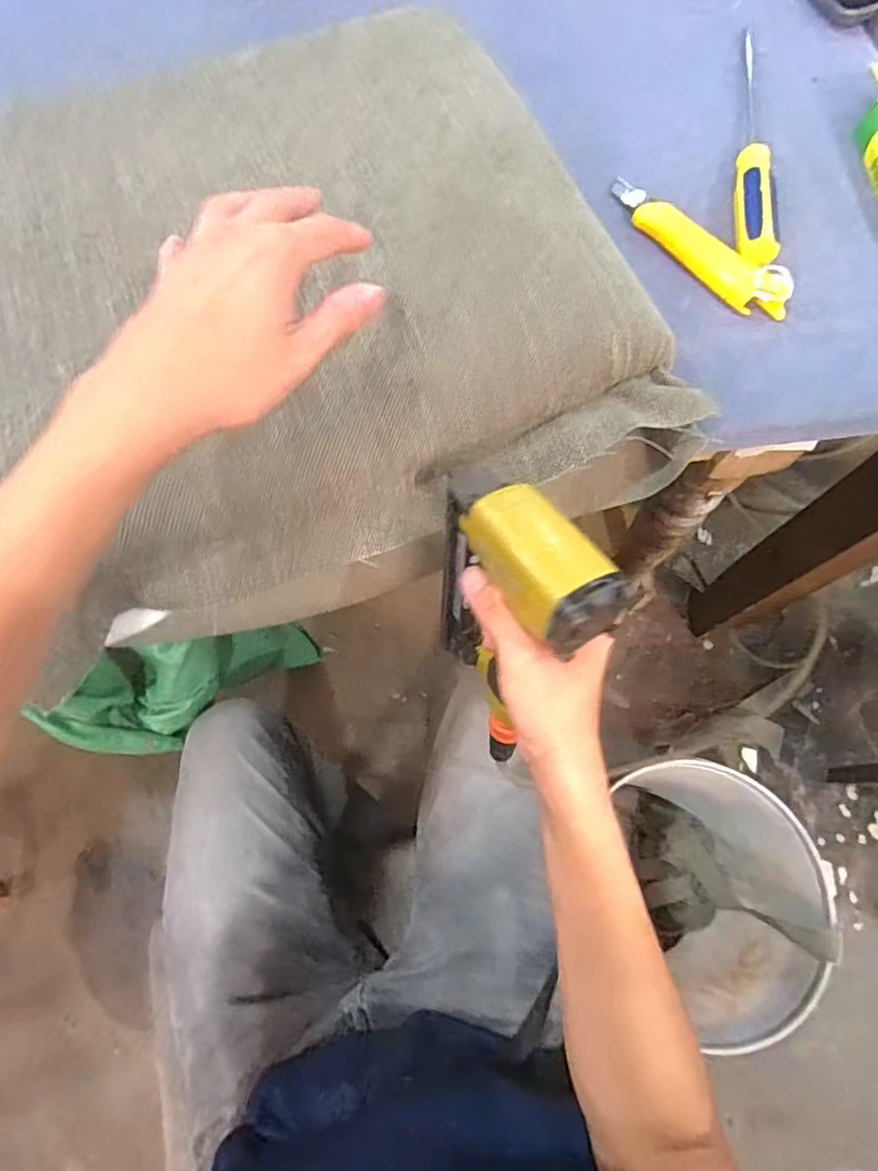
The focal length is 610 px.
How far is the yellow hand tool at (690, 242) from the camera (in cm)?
47.1
